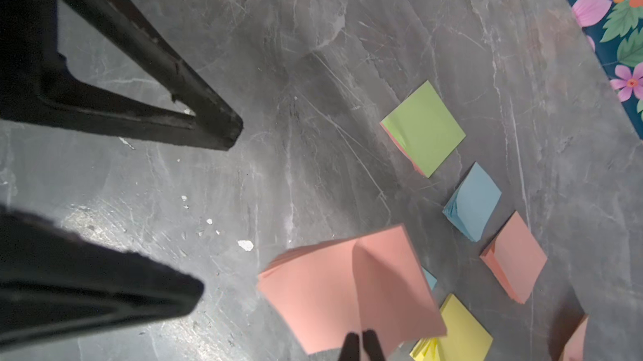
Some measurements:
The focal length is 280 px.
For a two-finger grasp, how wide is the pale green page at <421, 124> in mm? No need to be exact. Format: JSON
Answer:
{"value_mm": 75}
